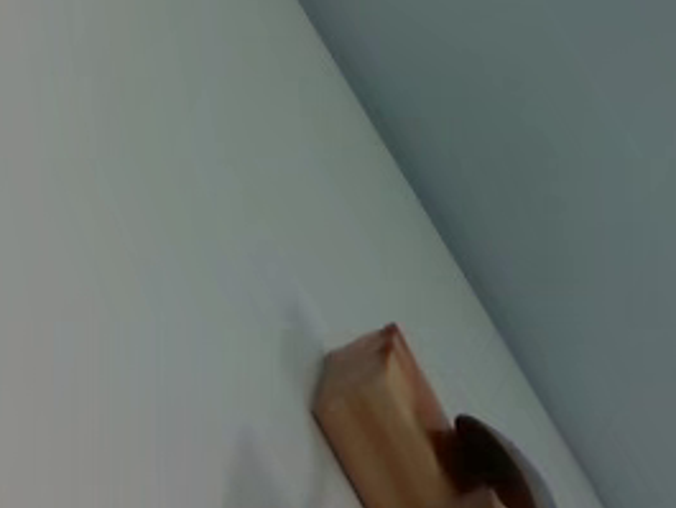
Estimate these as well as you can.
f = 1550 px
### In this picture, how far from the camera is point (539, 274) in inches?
21.2 inches

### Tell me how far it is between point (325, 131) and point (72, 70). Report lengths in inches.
7.2 inches

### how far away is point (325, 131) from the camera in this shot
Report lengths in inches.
16.5 inches

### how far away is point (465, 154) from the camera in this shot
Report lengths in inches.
20.2 inches

